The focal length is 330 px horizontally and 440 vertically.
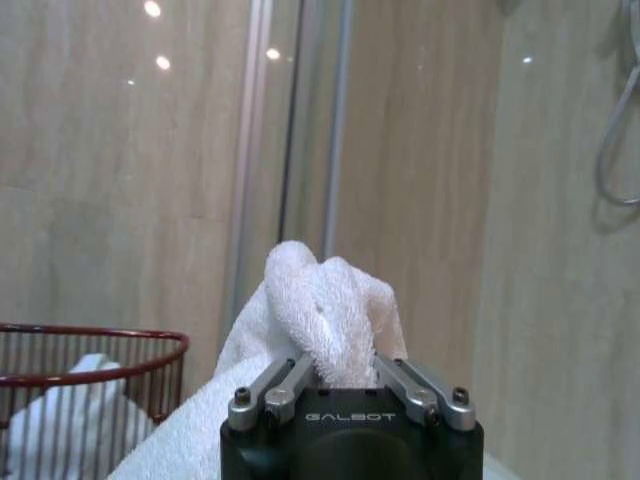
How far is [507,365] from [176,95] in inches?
40.78

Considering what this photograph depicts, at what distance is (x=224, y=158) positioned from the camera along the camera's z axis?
31.23 inches

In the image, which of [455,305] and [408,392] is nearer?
[408,392]

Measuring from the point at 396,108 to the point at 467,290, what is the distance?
1.694ft

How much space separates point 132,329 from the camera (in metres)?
0.713

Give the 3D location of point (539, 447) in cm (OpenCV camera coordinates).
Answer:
(56.3, 39.5, 83.7)

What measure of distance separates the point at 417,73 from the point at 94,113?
861mm

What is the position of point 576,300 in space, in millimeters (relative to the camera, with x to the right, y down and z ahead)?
(638, 105, 812)

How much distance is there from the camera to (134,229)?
72.3 centimetres

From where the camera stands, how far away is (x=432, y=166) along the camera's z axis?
1.031 metres

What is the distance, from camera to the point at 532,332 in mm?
889

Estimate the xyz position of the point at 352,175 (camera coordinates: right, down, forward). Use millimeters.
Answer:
(84, -149, 926)

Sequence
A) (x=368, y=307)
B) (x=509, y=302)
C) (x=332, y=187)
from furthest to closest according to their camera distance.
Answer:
(x=509, y=302), (x=332, y=187), (x=368, y=307)

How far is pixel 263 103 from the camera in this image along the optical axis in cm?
80.7

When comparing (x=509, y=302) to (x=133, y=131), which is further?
(x=509, y=302)

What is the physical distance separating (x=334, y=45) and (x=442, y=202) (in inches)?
19.88

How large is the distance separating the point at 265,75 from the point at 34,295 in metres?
0.613

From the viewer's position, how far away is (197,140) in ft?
2.528

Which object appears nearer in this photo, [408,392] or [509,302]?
[408,392]

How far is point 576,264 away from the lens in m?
0.825

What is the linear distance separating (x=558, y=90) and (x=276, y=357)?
1.066 metres

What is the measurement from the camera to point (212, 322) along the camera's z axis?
2.566 feet

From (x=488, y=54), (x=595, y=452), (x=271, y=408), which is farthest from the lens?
(x=488, y=54)
